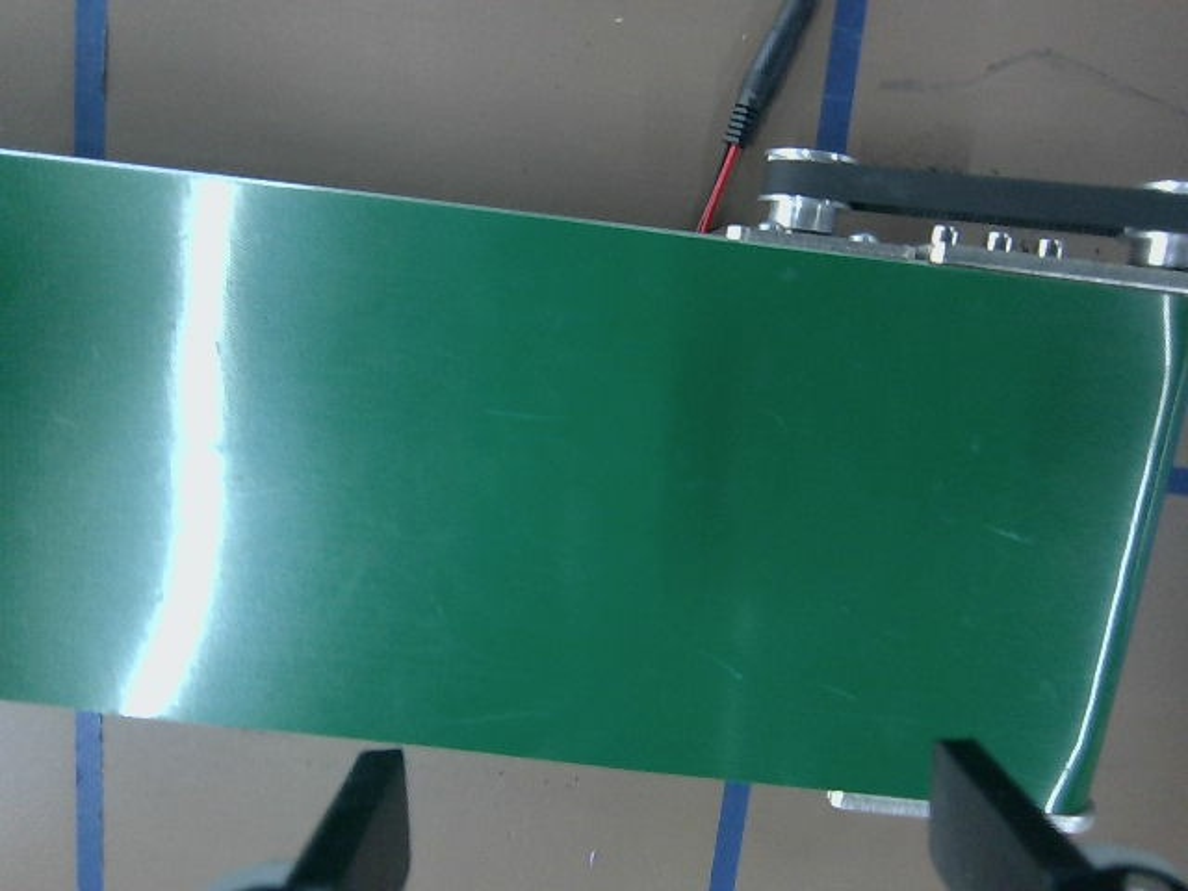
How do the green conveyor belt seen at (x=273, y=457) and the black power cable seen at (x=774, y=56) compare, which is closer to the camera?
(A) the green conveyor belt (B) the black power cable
A
